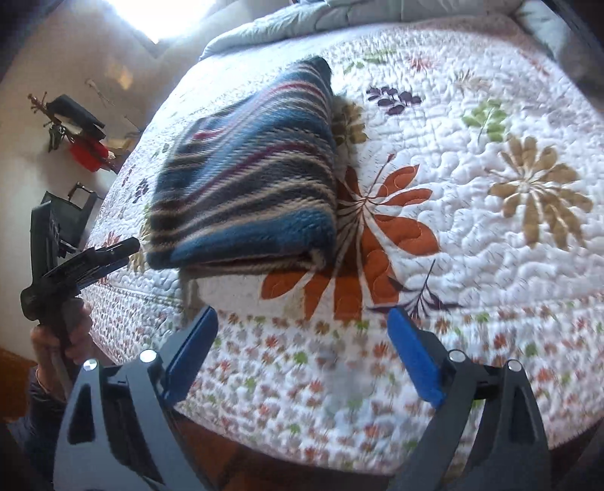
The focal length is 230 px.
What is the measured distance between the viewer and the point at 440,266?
16.4cm

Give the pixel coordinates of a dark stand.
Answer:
(71,215)

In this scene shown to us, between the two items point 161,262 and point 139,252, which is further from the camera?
point 139,252

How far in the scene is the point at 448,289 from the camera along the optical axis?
15.6 centimetres

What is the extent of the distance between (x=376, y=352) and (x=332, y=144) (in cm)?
18.0

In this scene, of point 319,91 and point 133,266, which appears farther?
point 133,266

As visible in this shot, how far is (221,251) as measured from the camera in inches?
7.46

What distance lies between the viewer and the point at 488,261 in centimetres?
14.4

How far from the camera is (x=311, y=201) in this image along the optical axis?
0.544 ft

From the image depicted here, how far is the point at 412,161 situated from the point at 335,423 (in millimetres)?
251

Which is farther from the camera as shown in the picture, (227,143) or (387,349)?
(227,143)

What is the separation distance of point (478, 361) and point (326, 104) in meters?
0.281

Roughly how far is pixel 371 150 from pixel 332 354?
0.679 ft

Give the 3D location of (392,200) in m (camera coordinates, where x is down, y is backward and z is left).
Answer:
(-0.044, -0.198, -0.081)

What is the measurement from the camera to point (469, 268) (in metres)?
0.151

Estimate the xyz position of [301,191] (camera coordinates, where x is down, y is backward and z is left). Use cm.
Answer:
(-4.2, -16.9, 0.2)

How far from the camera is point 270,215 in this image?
17.4cm

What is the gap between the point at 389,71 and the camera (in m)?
0.283
